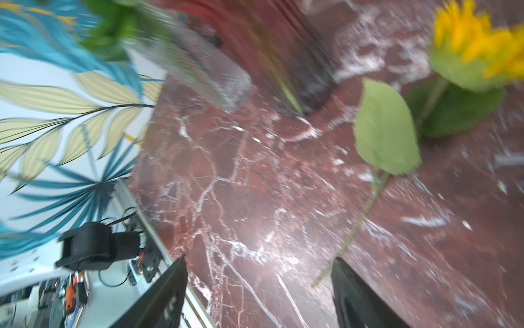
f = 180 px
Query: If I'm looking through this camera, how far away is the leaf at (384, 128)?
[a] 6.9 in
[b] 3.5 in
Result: a
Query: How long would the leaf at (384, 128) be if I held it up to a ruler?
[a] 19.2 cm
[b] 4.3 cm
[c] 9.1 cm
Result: c
